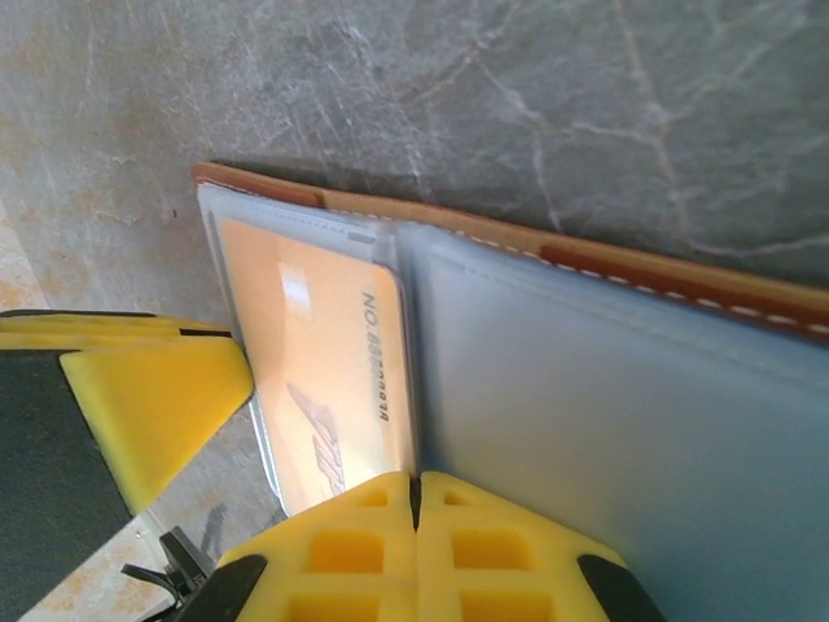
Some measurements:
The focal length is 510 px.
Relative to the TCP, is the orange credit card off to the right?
No

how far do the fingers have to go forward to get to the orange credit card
1.7 cm

